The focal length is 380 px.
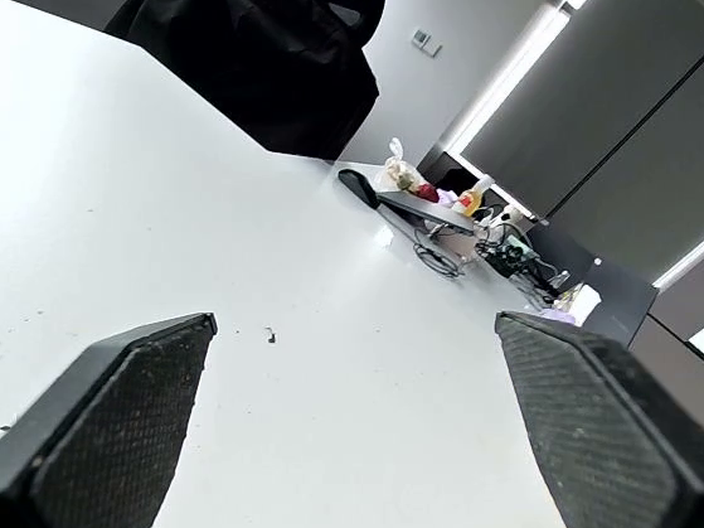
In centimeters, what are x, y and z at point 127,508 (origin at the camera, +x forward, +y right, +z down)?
(5.9, -3.7, 4.0)

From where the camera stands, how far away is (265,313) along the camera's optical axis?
26.6 cm

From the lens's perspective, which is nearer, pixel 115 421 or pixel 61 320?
pixel 115 421

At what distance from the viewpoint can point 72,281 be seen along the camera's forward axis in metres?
0.19

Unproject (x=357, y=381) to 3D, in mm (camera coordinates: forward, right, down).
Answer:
(270, 4, 85)

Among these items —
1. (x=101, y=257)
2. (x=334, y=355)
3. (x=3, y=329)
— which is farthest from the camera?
(x=334, y=355)

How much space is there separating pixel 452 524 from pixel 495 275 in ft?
3.15

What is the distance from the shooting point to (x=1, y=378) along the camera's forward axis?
0.13 meters

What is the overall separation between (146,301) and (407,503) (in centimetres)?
18.3

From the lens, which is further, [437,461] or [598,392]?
[437,461]

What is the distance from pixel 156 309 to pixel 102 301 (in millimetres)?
26

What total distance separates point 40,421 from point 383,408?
0.24m

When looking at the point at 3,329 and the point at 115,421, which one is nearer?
the point at 115,421

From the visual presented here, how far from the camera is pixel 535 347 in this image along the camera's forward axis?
8.1 centimetres

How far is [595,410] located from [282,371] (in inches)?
7.56

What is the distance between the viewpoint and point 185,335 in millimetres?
83

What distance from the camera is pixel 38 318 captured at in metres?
0.16

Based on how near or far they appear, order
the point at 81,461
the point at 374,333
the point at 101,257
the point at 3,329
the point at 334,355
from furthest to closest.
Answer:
1. the point at 374,333
2. the point at 334,355
3. the point at 101,257
4. the point at 3,329
5. the point at 81,461

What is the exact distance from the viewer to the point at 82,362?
61 millimetres

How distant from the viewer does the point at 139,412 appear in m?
0.06

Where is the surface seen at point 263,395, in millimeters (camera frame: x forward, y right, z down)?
(204, -49, 72)

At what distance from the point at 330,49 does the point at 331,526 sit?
776 millimetres

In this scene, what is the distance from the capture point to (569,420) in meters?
0.07
